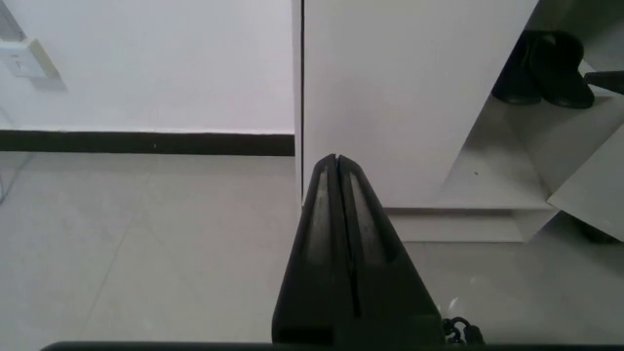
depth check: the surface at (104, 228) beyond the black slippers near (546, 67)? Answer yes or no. yes
